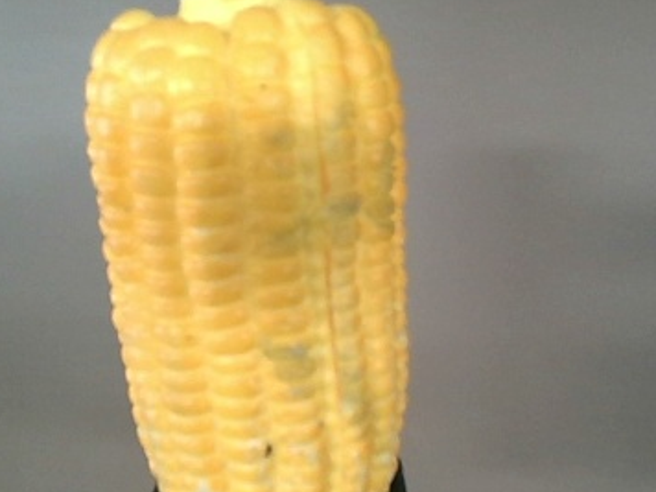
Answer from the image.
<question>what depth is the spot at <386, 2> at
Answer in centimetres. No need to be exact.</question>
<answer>The depth is 35 centimetres.</answer>
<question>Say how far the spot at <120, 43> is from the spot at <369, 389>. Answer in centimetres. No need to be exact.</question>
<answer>I get 7 centimetres.</answer>
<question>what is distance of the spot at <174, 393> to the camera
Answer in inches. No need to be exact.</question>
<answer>Close to 5 inches.</answer>
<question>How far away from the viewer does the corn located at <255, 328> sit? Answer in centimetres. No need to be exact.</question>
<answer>The corn located at <255, 328> sits about 11 centimetres away.</answer>
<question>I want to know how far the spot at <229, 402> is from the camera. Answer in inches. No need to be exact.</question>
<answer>About 5 inches from the camera.</answer>
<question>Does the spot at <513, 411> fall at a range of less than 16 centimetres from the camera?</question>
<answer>No.</answer>
